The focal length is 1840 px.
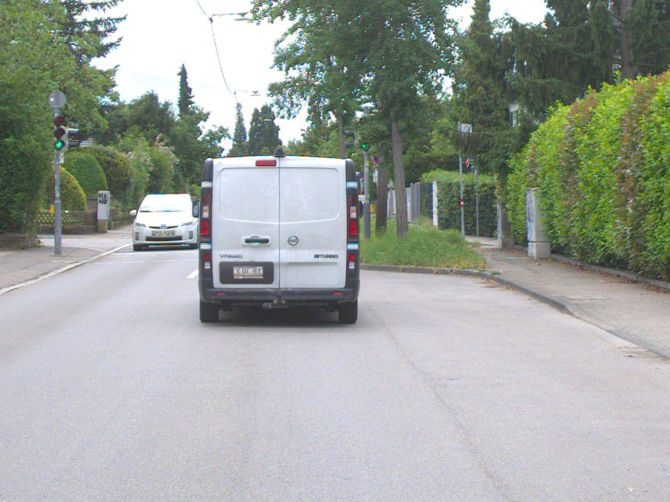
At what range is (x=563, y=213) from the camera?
36304 millimetres

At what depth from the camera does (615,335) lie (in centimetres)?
2079

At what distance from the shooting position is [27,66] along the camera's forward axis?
47.6 m

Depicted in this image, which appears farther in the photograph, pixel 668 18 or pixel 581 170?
pixel 668 18

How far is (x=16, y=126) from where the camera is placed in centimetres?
4684

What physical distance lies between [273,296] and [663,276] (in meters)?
8.82

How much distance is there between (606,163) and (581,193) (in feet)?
8.11

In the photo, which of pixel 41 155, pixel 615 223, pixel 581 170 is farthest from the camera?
pixel 41 155

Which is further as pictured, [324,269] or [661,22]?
[661,22]

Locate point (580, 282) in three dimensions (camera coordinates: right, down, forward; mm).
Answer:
(3977, 511, 29870)

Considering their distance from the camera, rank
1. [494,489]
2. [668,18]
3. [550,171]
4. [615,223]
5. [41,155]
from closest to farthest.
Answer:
[494,489], [615,223], [550,171], [668,18], [41,155]

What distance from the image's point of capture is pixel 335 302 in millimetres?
20218

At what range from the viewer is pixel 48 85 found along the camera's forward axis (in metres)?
46.8

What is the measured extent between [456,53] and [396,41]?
1248mm

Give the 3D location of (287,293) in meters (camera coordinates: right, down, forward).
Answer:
(-0.52, 0.46, 20.28)

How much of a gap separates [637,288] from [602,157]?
12.6 feet

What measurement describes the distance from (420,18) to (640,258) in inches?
423

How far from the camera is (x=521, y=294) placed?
92.9 ft

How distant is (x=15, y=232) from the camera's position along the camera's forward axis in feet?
153

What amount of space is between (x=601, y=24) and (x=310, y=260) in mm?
26383

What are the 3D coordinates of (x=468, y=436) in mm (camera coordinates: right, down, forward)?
(875, 1205, 12085)

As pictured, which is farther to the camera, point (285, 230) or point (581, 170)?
point (581, 170)

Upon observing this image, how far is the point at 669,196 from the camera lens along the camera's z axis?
84.8 feet
